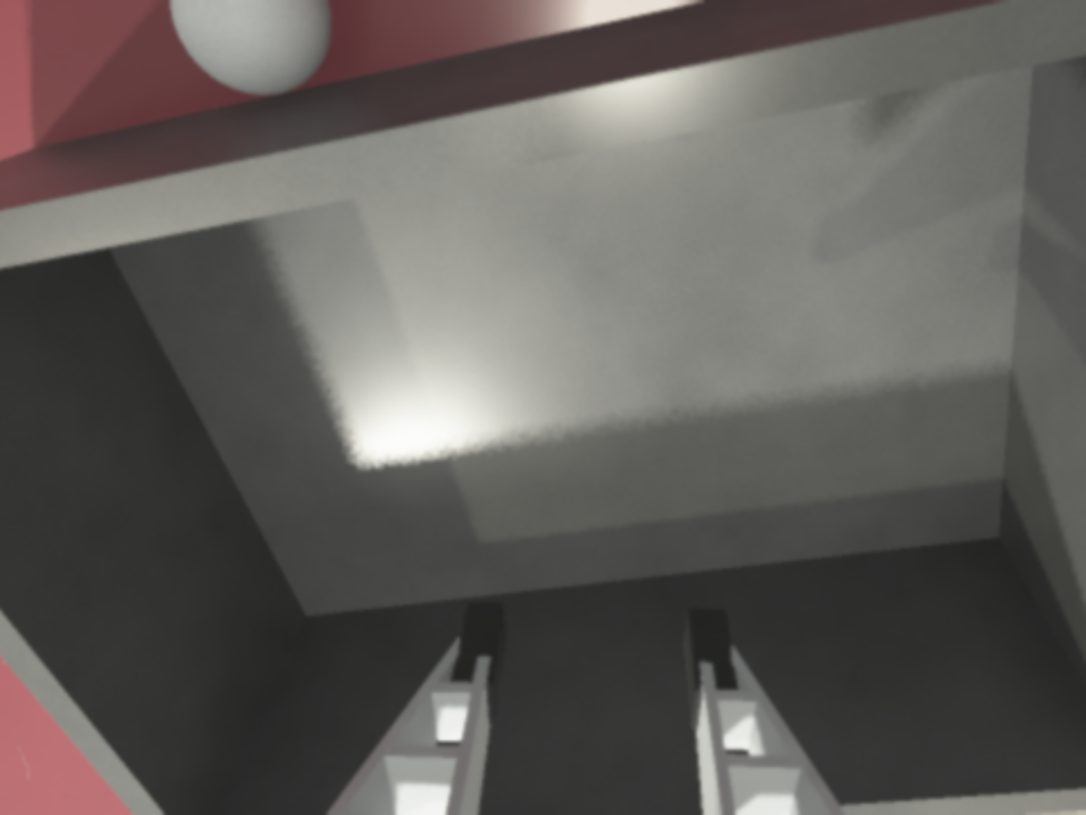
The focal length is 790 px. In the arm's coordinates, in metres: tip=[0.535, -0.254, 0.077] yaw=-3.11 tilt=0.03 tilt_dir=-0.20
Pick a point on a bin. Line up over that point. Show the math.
Bin: pixel (632, 401)
Going straight down, the gripper lands at: (611, 395)
Gap right in the picture ≈ 0.006 m
Gap up in the picture ≈ -0.002 m
Picture right, in the arm's axes = (cos(yaw), sin(yaw)) = (cos(-3.11), sin(-3.11)) = (-1.000, -0.032)
Picture up, in the arm's axes = (-sin(yaw), cos(yaw)) = (0.032, -1.000)
Move = gap right * picture right + gap up * picture up = 0.006 * (-1.000, -0.032) + (-0.002) * (0.032, -1.000) = (-0.006, 0.002) m
Goal = tip + move = (0.535, -0.254) + (-0.006, 0.002) = (0.529, -0.252) m
Length of the move = sqrt((-0.006)^2 + 0.002^2) = 0.006 m
Lined up to begin with (within 0.02 m)? 0.006 < 0.02, so yes
